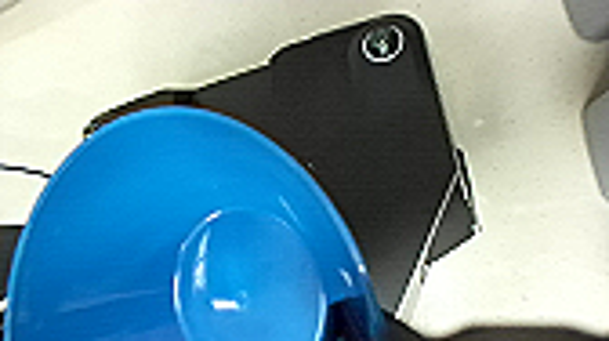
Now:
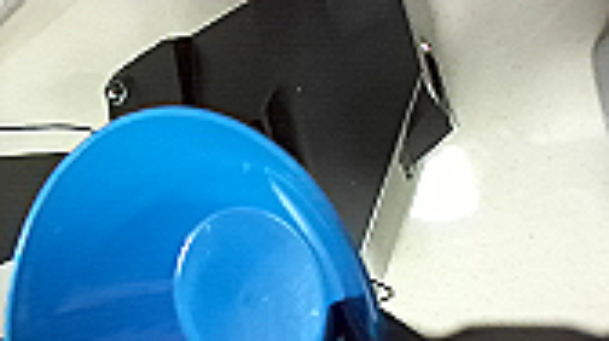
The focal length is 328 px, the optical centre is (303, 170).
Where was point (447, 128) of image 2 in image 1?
[469, 233]
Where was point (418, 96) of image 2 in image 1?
[451, 196]
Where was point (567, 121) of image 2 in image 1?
[575, 235]
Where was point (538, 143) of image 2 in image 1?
[546, 253]
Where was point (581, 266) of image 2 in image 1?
out of view
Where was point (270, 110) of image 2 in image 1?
hidden
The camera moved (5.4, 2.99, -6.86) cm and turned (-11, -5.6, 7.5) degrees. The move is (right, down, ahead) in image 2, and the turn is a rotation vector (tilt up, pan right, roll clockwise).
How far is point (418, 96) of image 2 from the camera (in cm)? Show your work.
Match in image 1: (451, 196)
Lens distortion: small
Corrected for the turn = (451, 196) rotated by (11, 5.6, -7.5) degrees = (491, 110)
Parallax in x = 491 − 418 = 73 px
Pixels from centre = 491 − 303 = 188 px
Depth = (focal length × move right − pixels from centre × move ahead) ÷ parallax = (328 × 5.4 − 188 × (-6.86)) ÷ 73 = (1771.2 − (-1289.68)) ÷ 73 = 3060.88 ÷ 73 = 41.9 cm
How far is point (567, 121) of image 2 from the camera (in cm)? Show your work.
Match in image 1: (575, 235)
Lens distortion: small
Corrected for the turn = (575, 235) rotated by (11, 5.6, -7.5) degrees = (634, 133)
Parallax in x = 634 − 567 = 67 px
Pixels from centre = 634 − 303 = 331 px
Depth = (focal length × move right − pixels from centre × move ahead) ÷ parallax = (328 × 5.4 − 331 × (-6.86)) ÷ 67 = (1771.2 − (-2270.66)) ÷ 67 = 4041.86 ÷ 67 = 60.3 cm
